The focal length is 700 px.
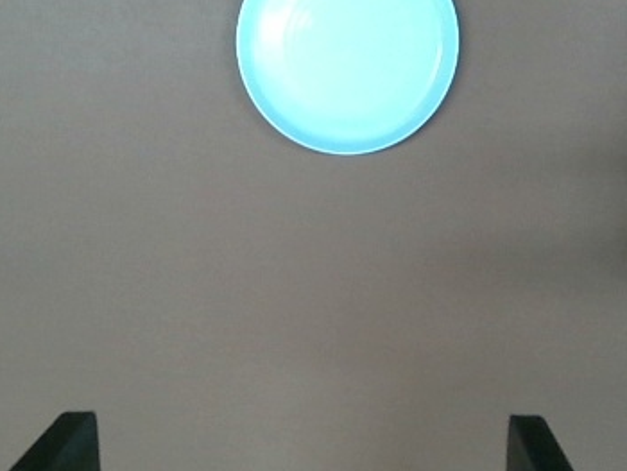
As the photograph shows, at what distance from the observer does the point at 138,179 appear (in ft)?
2.072

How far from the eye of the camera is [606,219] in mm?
600

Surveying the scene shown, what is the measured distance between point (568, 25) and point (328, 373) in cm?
37.7

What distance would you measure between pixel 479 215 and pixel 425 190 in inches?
2.08

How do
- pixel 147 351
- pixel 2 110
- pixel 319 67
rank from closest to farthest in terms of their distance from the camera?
pixel 319 67
pixel 2 110
pixel 147 351

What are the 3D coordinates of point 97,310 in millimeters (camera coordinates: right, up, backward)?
(-202, -70, -665)

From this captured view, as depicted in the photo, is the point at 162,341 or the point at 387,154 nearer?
the point at 387,154

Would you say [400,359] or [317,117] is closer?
[317,117]

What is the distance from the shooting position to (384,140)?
1.928 feet

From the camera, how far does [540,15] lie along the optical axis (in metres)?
0.565

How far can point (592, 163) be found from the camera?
590mm

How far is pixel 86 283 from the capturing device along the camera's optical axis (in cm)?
66.0

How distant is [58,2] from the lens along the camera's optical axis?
1.970 feet

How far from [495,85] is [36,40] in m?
0.402

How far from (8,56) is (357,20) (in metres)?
0.311

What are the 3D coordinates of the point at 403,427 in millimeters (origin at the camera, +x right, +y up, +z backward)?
(86, -181, -665)

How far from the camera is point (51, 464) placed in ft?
0.436

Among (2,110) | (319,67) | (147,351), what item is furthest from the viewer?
(147,351)

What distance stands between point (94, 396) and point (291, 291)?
0.221 metres

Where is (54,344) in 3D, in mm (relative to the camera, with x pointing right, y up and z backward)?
(-245, -103, -678)

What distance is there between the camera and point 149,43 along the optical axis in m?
0.602

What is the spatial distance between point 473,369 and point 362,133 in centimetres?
24.2

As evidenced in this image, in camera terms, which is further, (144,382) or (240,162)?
(144,382)
